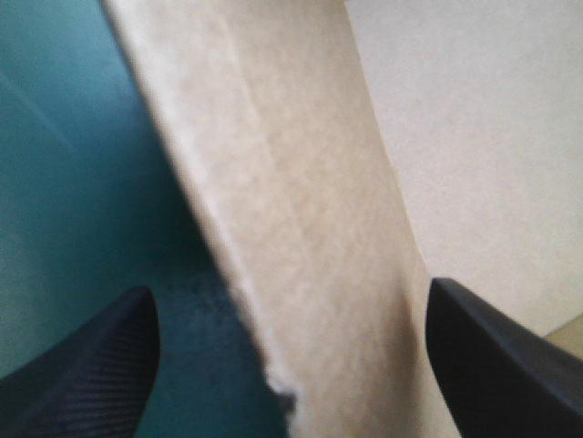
- Sideways distance, fingertips to the teal-green cover @ x=74, y=182?
A. 7 cm to the left B. 7 cm to the right
- A.
- What is the depth gap between the gripper fingertips and the teal-green cover @ x=74, y=182, along the approach direction only?
A. 7 cm B. 5 cm
- B.
- Looking through the gripper camera, what's the vertical distance between the gripper's aim line and the teal-green cover @ x=74, y=182?
A. 2 cm down B. 2 cm up
- B.
